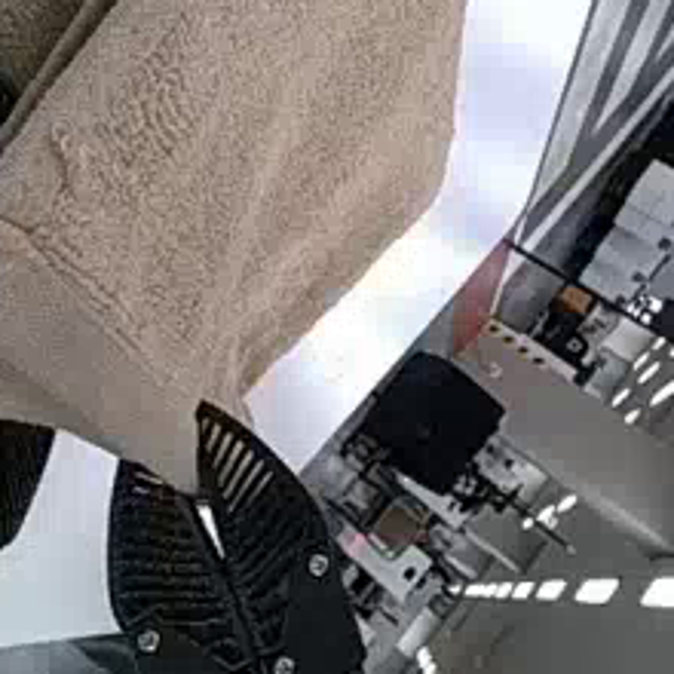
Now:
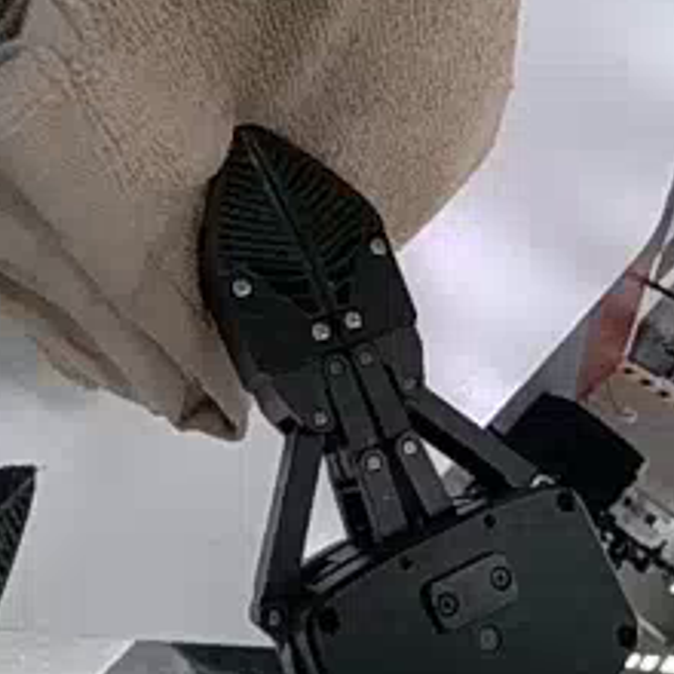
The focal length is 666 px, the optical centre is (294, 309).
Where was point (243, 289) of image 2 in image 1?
moved
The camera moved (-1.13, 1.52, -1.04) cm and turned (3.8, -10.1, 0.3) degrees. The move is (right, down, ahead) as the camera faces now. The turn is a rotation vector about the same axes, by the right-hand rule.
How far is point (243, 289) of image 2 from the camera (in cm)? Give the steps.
Same point in image 1: it moved, so can't triangulate
Depth by eye ≈ 19.8 cm
